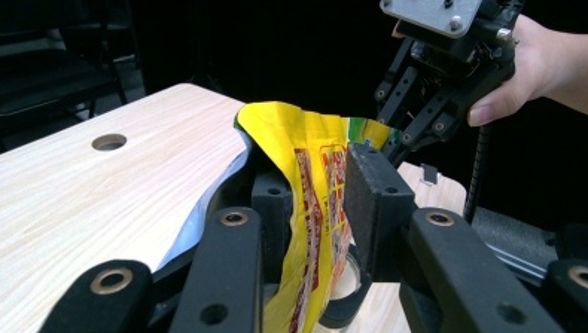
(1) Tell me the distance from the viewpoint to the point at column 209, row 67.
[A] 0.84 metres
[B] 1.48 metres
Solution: [B]
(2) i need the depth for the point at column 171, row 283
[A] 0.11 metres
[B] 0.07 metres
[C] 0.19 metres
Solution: [B]
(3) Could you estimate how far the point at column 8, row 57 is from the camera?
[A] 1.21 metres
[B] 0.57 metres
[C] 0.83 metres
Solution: [A]
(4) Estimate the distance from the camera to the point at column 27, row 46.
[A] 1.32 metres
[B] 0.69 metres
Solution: [A]
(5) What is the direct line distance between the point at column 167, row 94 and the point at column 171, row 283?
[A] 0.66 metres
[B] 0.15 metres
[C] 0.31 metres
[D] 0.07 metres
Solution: [A]
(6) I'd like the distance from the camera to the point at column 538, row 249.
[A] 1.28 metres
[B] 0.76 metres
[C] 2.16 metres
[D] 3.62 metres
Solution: [A]
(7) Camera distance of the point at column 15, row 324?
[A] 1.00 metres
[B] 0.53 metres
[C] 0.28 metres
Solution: [C]
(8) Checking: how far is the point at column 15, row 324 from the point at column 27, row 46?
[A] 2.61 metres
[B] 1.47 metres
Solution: [B]
